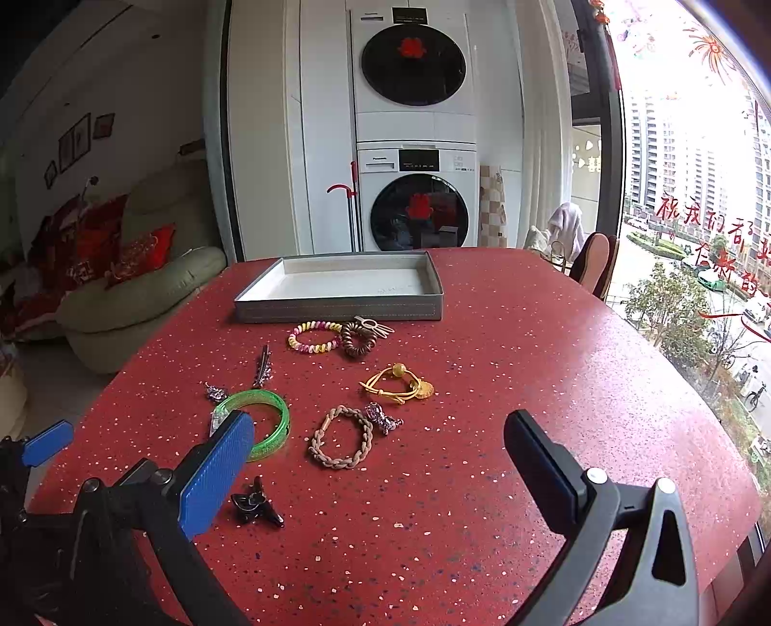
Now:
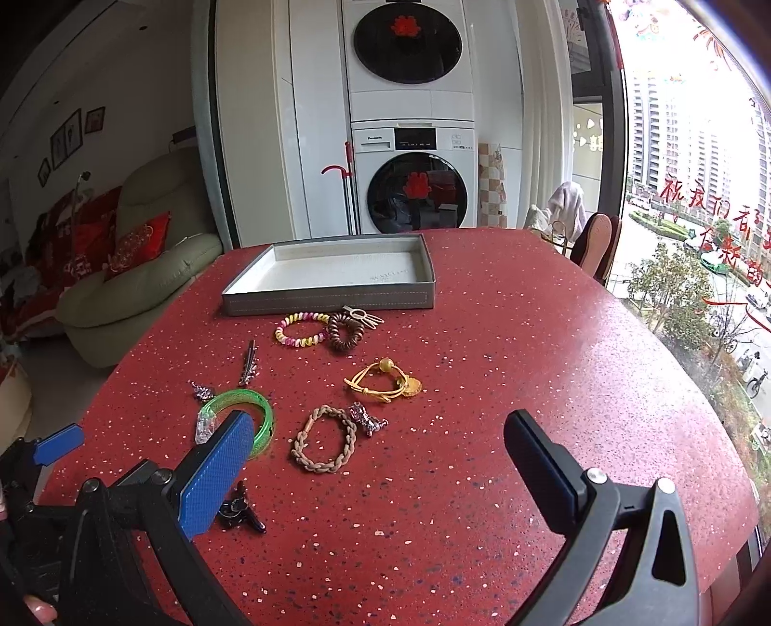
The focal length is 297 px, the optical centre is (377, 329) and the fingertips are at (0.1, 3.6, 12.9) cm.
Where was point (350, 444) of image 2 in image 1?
[367, 441]
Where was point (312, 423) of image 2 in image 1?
[328, 422]
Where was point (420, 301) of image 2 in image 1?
[429, 312]
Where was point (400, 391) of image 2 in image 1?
[414, 393]
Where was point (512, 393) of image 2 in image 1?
[519, 396]
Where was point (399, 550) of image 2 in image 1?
[418, 541]
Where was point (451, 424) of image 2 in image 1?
[462, 423]
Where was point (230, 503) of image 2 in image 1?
[247, 497]
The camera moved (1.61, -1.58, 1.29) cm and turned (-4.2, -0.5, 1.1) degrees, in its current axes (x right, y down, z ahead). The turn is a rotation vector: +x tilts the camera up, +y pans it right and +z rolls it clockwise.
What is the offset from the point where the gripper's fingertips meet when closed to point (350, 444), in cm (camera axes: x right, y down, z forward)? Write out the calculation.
Same point in image 1: (367, 441)
Lens distortion: small
With the camera's turn undone = (367, 441) rotated by (4.2, 0.5, -1.1) degrees = (372, 417)
Shift in y = 417 - 444 = -27 px
Pixels from centre = 417 - 329 = 88 px
Depth = (focal length × move down - pixels from centre × move ahead) / shift = (297 × (-1.58) - 88 × 1.29) / (-27) = (-469.26 - 113.52) / (-27) = -582.78 / (-27) = 21.6 cm
Right of the camera ≈ -2.1 cm
Down from the camera ≈ 8.8 cm
Offset = (right, down, depth) - fingertips = (-2.1, 8.8, 21.6) - (0.1, 3.6, 12.9) = (-2.2, 5.2, 8.7) cm
Between the fingers? no
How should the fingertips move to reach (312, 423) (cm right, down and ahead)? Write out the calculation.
Same point in image 1: (328, 422)
Lens distortion: small
With the camera's turn undone = (328, 422) rotated by (4.2, 0.5, -1.1) degrees = (333, 399)
Shift in y = 399 - 423 = -24 px
Pixels from centre = 399 - 329 = 70 px
Depth = (focal length × move down - pixels from centre × move ahead) / shift = (297 × (-1.58) - 70 × 1.29) / (-24) = (-469.26 - 90.3) / (-24) = -559.56 / (-24) = 23.3 cm
Right of the camera ≈ -5.4 cm
Down from the camera ≈ 7.8 cm
Offset = (right, down, depth) - fingertips = (-5.4, 7.8, 23.3) - (0.1, 3.6, 12.9) = (-5.5, 4.2, 10.4) cm
Between the fingers? no
